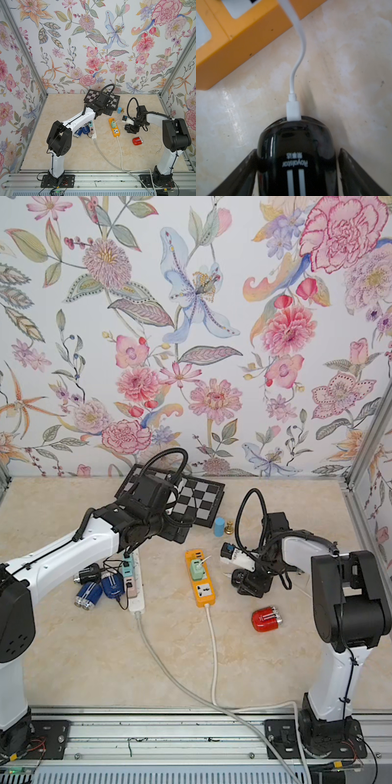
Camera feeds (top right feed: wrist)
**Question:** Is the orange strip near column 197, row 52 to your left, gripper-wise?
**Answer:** yes

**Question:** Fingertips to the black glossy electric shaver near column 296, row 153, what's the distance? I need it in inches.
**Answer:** 1 inch

